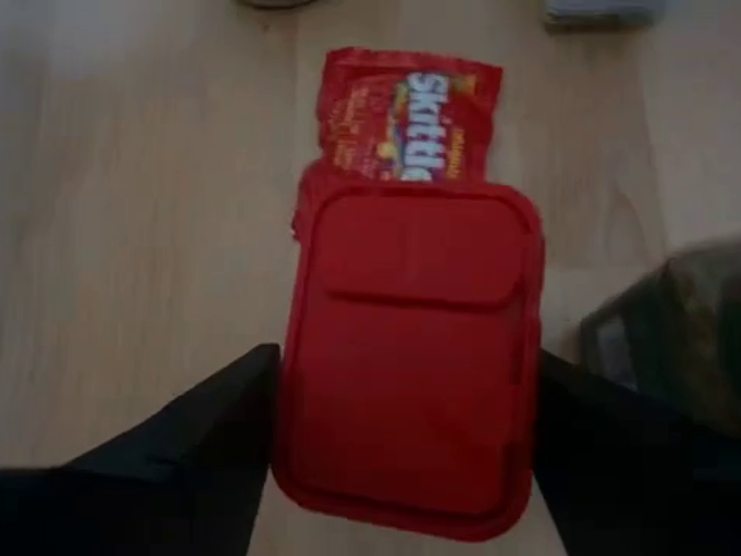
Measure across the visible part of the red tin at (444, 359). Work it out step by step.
Real span ~ 4.6 cm
Endpoints: (285, 349), (536, 365)
Apparent span = sqrt((536 - 285)**2 + (365 - 349)**2) = 252 px
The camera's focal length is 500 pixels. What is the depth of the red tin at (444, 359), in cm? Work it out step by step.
Distance = focal length * real span / apparent span = 500 * 4.6 / 252 = 9.1 cm
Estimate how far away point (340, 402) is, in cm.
9.0
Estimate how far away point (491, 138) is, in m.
0.185
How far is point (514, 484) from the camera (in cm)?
8.3
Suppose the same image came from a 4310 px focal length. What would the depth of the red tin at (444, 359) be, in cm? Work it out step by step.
Distance = focal length * real span / apparent span = 4310 * 4.6 / 252 = 78.7 cm
